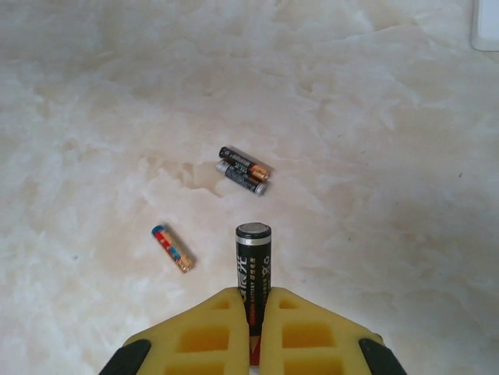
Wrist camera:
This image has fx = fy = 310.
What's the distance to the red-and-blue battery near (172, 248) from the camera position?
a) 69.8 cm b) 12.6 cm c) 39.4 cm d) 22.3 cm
d)
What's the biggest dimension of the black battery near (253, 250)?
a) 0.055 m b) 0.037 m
b)
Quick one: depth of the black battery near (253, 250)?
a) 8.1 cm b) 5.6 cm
a)
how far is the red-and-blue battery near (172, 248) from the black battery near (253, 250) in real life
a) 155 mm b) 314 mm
a)
